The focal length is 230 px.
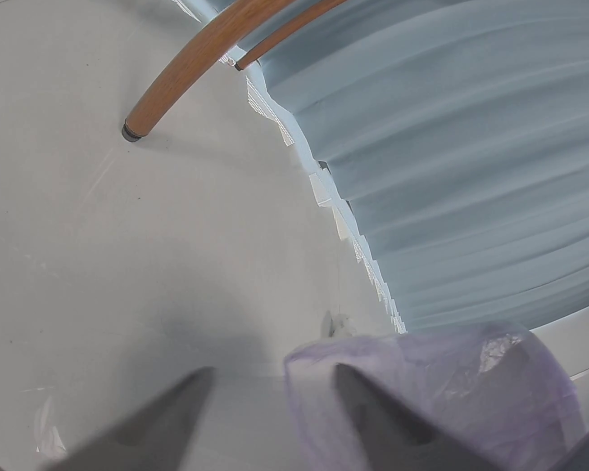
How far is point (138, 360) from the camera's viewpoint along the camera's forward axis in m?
0.144

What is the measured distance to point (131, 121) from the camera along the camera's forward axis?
17.9 centimetres

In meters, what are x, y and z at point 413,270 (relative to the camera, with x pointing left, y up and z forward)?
(-0.603, -0.167, 1.115)

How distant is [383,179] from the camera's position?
27.63 inches

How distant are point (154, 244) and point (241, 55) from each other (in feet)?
1.725

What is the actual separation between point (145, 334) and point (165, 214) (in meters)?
0.118

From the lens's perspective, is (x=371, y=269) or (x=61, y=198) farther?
(x=371, y=269)

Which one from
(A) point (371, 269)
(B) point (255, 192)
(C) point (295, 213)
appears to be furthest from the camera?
(A) point (371, 269)

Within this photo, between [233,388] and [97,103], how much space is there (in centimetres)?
33.4

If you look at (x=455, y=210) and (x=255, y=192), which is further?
(x=455, y=210)

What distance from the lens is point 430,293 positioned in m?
1.260

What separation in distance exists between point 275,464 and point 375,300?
2.815 feet

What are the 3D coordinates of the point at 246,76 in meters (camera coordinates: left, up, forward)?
(0.111, 0.408, 0.525)

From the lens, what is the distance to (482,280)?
1.118 metres

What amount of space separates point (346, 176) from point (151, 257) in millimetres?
670

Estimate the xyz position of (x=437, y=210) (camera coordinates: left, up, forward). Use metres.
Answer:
(-0.504, 0.093, 0.765)

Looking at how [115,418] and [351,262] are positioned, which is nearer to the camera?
[115,418]

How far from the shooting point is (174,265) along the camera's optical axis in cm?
20.6

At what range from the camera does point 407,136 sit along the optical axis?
65.6 cm

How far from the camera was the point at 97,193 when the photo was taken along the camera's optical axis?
15.5cm

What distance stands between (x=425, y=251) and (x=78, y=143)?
1.172 meters

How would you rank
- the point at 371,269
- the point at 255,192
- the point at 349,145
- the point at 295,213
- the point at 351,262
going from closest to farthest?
1. the point at 255,192
2. the point at 295,213
3. the point at 349,145
4. the point at 351,262
5. the point at 371,269

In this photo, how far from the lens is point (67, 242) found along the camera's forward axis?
124 millimetres
